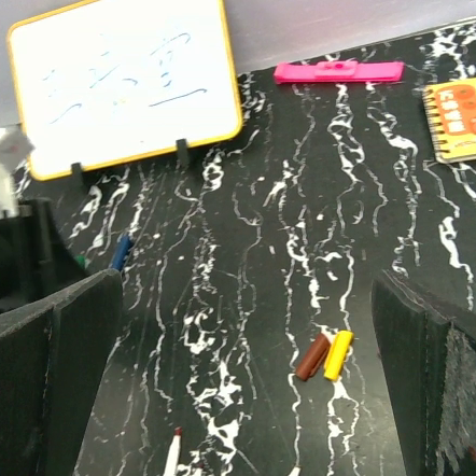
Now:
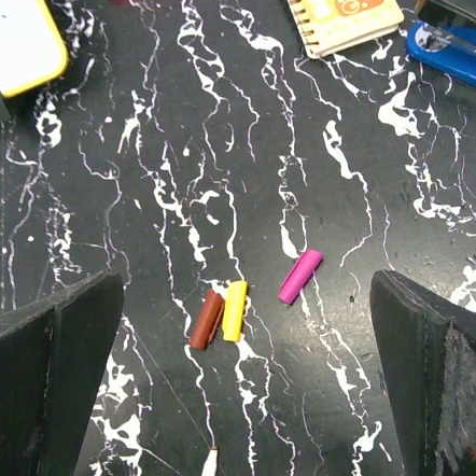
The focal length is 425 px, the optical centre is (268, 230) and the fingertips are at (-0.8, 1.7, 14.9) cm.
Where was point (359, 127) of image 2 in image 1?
[473, 227]
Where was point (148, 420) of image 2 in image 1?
[245, 427]
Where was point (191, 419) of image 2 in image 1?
[282, 436]
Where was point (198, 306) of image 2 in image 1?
[306, 344]
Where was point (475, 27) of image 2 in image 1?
out of view
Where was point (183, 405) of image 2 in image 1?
[278, 423]
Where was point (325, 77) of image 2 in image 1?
[449, 179]
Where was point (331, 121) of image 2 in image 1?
[448, 216]
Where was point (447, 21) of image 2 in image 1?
out of view
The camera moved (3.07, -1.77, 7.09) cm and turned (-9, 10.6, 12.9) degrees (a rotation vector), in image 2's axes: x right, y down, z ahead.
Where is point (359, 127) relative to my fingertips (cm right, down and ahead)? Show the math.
In image 1: (473, 227)
Lens distortion: small, but the point shifts too little to triangulate reliably
Depth ≈ 32.9 cm
Right of the camera = (x - centre x) · depth / focal length = (359 - 268) · 32.9 / 425 = 7.0 cm
Down from the camera = (y - centre y) · depth / focal length = (127 - 230) · 32.9 / 425 = -8.0 cm
From the fingertips = (right, down, depth) - fingertips = (7.0, -8.0, 32.9) - (-0.8, 1.7, 14.9) = (7.8, -9.7, 18.0) cm
Between the fingers? no
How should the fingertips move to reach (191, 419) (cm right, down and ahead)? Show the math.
In image 1: (282, 436)
Lens distortion: small
Without the rotation = (282, 436) rotated by (9, -10.6, -12.9) degrees = (241, 360)
Parallax in y = 360 - 419 = -59 px
Pixels from centre = 360 - 230 = 130 px
Depth = (focal length · move down - pixels from centre · move ahead) / parallax = (425 · (-1.77) - 130 · 7.09) / (-59) = (-752.25 - 921.7) / (-59) = -1673.95 / (-59) = 28.4 cm
Right of the camera = (x - centre x) · depth / focal length = (191 - 268) · 28.4 / 425 = -5.1 cm
Down from the camera = (y - centre y) · depth / focal length = (419 - 230) · 28.4 / 425 = 12.6 cm
From the fingertips = (right, down, depth) - fingertips = (-5.1, 12.6, 28.4) - (-0.8, 1.7, 14.9) = (-4.3, 10.9, 13.5) cm
Between the fingers? no
